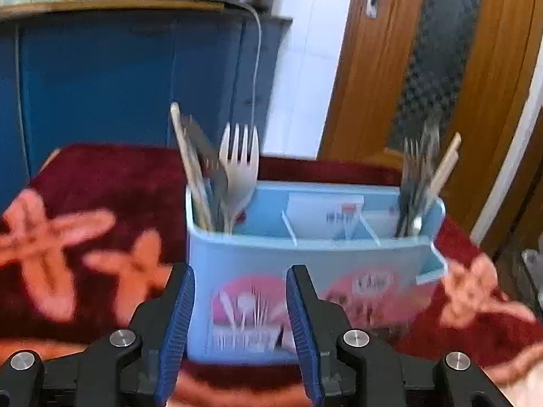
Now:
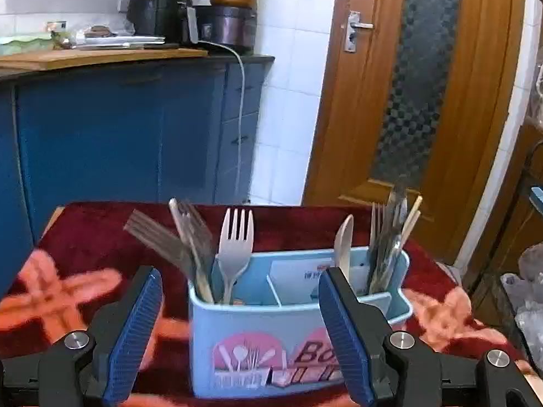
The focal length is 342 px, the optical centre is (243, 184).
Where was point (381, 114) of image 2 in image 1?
[401, 82]
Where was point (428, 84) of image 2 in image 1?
[449, 56]
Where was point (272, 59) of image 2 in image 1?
[289, 21]
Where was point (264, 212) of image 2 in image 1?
[278, 163]
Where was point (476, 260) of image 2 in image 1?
[492, 237]
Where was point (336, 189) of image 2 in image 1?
[351, 156]
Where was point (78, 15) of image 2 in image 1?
out of view
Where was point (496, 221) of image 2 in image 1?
[511, 201]
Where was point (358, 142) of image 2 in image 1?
[375, 110]
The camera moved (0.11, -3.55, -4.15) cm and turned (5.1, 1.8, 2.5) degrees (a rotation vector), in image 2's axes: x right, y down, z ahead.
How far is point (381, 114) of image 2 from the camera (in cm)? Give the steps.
Same point in image 1: (401, 82)
Lens distortion: too large to triangulate
Depth by eye ~ 135.7 cm
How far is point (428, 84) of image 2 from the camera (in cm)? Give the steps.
Same point in image 1: (449, 56)
Lens distortion: too large to triangulate
Depth by eye ~ 125.1 cm
